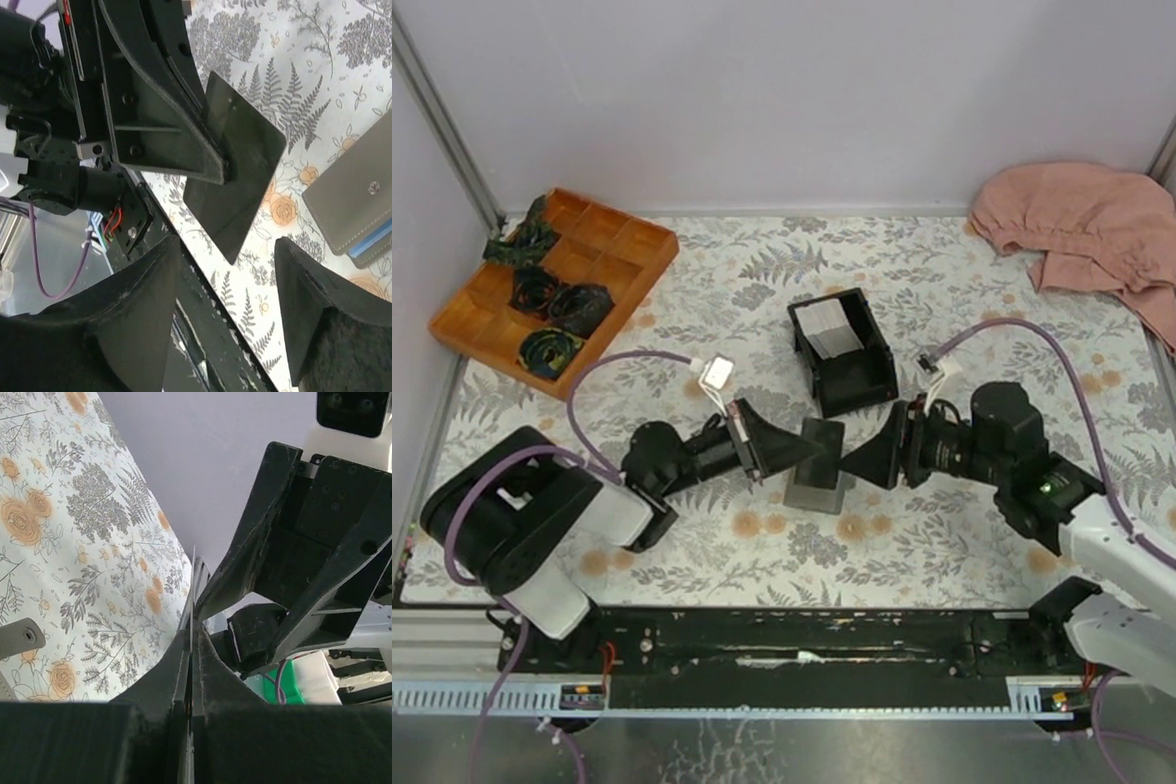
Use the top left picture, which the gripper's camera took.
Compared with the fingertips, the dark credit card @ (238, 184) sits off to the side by 0.5 centimetres to the right.
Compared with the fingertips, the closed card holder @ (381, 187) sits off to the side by 10.7 centimetres to the right.
